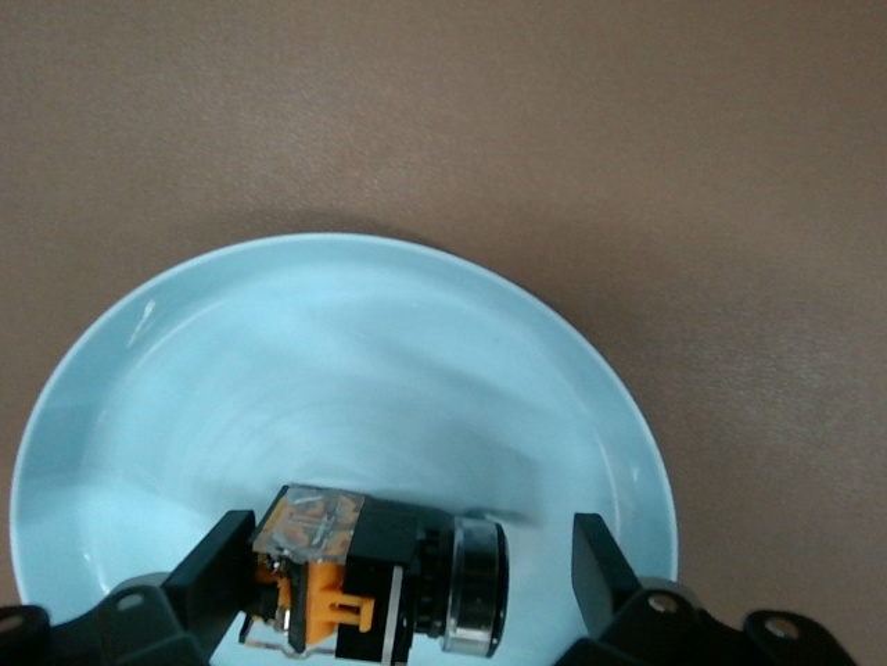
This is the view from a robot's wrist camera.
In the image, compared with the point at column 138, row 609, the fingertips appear higher.
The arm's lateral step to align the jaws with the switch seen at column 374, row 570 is 0.008 metres left.
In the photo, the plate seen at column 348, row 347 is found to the left of the gripper.
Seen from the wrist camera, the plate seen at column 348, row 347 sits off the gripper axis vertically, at 0.061 metres up.
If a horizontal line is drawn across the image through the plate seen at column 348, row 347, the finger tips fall below it.
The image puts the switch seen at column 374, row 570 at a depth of 0.133 metres.
